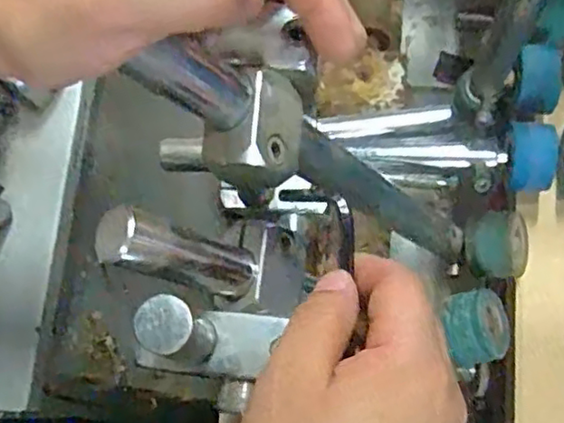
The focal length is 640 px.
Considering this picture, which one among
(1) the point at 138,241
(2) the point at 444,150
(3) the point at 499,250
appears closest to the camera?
(1) the point at 138,241

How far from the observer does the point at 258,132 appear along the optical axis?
0.897 ft

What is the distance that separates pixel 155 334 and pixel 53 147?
222 millimetres

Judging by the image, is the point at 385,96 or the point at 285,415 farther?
the point at 385,96

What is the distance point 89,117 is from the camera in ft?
1.509

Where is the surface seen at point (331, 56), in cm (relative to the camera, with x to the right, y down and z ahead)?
(2.2, -6.4, 28.1)

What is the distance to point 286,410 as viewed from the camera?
0.212m

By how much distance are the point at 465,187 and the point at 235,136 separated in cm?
24.8

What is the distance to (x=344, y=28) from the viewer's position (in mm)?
270

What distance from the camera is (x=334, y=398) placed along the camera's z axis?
20.8 cm

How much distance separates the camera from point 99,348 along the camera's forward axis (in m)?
0.487

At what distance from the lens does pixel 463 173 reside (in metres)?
0.468

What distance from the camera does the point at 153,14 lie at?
0.217 meters

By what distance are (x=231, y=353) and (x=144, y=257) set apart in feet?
0.214

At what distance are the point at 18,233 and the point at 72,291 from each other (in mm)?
60

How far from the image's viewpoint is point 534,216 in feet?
1.537

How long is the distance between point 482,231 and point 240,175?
0.698ft

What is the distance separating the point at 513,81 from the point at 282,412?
0.349 metres

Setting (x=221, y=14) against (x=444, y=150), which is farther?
(x=444, y=150)

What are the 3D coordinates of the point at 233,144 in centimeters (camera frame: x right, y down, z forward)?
(-1.9, -2.7, 27.3)

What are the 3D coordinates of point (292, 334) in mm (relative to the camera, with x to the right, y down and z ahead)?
(4, 47, 237)

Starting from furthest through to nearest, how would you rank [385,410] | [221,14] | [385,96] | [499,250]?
[385,96], [499,250], [221,14], [385,410]

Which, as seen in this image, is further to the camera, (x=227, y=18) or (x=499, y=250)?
(x=499, y=250)
